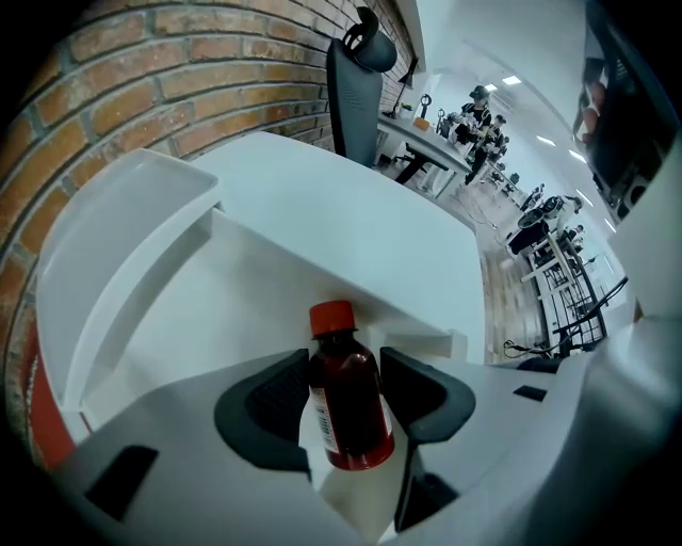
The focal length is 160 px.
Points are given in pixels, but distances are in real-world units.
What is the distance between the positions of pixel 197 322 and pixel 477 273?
0.382 meters

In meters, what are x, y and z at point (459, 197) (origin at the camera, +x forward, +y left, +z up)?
(2.233, -2.010, 1.278)

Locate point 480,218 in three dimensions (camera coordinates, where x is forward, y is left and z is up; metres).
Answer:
(2.136, -2.325, 0.921)

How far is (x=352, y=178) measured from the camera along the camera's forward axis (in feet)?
0.863

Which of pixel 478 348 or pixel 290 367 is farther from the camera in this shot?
pixel 478 348

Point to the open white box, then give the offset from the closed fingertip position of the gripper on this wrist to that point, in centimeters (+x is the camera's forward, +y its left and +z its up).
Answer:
(246, 289), offset (2.2, 9.3, 3.8)

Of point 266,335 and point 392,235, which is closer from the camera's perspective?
point 266,335

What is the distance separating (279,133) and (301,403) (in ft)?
2.020

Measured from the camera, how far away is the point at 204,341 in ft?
0.333

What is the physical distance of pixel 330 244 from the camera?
0.180 metres

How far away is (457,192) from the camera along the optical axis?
2322 millimetres

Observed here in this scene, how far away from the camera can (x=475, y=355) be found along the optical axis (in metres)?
0.155

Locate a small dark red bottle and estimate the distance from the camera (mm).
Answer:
(346, 411), 87 mm

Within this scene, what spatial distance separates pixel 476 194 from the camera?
268.6 cm

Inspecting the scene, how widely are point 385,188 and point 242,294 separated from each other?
28.5 cm

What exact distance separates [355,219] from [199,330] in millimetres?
211

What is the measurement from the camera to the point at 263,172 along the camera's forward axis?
0.222 meters

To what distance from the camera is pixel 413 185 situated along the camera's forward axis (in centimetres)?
186.8
